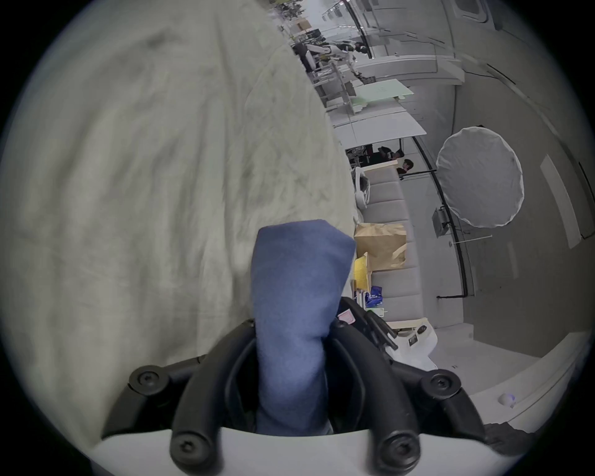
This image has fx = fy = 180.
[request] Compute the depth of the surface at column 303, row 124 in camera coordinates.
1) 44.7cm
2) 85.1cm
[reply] 1)
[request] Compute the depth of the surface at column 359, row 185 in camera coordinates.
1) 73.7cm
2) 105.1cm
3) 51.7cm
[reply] 2)
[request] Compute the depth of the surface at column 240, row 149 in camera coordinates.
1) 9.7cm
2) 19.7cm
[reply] 2)
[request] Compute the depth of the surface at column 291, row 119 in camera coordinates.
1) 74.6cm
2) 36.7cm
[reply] 2)
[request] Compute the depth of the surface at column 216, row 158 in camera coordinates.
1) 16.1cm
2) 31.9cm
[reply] 1)
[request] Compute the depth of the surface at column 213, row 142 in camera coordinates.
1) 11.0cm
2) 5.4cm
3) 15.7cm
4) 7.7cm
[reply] 3)
